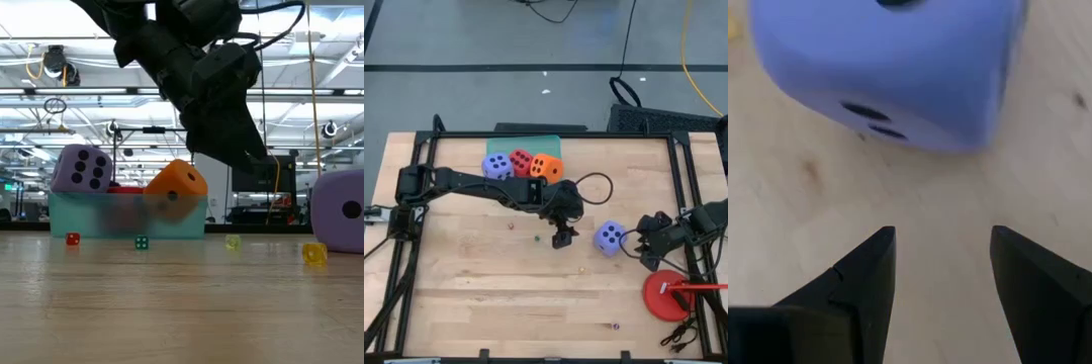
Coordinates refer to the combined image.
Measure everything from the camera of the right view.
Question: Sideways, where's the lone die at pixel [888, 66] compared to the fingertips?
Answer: Left by 16mm.

